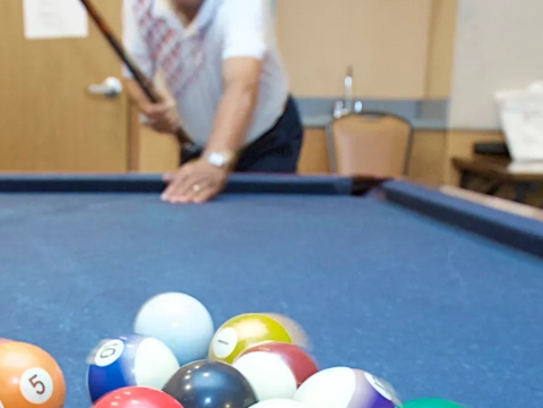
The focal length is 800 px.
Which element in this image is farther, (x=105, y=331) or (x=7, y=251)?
(x=7, y=251)

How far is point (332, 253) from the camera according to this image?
1.75 m

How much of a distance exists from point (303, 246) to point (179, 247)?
0.93ft

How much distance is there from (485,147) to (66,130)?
2.27 meters

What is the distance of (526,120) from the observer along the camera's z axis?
14.6 ft

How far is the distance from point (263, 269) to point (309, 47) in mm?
3451

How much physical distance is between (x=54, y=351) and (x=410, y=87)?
4.18 meters

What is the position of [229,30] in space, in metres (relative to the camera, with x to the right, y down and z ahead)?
(-0.15, -0.58, 2.76)

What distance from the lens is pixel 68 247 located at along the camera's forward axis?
1.70 metres

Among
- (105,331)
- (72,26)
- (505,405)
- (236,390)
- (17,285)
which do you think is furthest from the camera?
(72,26)

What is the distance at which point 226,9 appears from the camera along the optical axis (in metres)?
2.78

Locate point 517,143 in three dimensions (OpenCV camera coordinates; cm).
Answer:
(127, -30, 442)

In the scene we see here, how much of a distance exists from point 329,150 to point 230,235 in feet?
9.04

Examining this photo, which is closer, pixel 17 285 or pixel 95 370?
pixel 95 370

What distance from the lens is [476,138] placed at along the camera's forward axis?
462 cm

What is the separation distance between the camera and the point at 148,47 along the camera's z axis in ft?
9.97

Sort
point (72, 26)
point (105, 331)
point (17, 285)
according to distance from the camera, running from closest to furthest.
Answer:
point (105, 331) → point (17, 285) → point (72, 26)

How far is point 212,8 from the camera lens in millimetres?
2808

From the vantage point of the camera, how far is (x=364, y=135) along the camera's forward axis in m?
4.55

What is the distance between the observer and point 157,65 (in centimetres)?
308

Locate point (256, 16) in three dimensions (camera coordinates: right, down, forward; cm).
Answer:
(-6, -62, 272)

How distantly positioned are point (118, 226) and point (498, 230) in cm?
90
